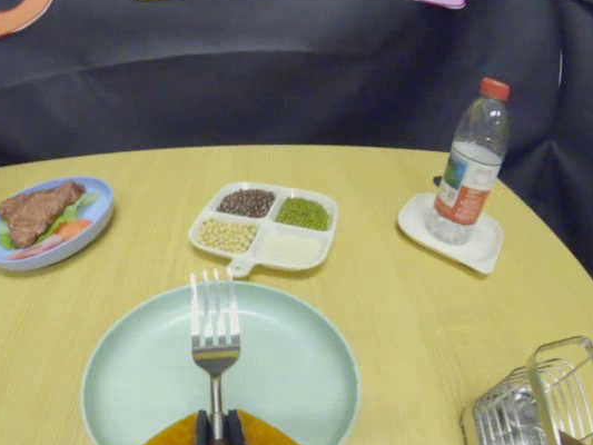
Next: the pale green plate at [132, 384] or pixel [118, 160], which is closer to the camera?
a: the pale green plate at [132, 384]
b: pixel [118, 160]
a: the pale green plate at [132, 384]

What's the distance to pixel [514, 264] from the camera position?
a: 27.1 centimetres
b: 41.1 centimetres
b: 41.1 centimetres

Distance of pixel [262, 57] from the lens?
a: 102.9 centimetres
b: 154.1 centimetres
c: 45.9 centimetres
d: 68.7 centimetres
d: 68.7 centimetres

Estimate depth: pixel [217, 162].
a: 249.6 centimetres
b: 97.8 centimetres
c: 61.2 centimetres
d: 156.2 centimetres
c: 61.2 centimetres

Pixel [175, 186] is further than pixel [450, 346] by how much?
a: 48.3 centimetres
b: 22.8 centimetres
b: 22.8 centimetres

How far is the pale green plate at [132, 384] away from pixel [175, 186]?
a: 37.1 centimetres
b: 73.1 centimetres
a: 37.1 centimetres

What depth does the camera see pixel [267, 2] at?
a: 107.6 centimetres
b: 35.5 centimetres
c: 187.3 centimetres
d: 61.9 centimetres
d: 61.9 centimetres

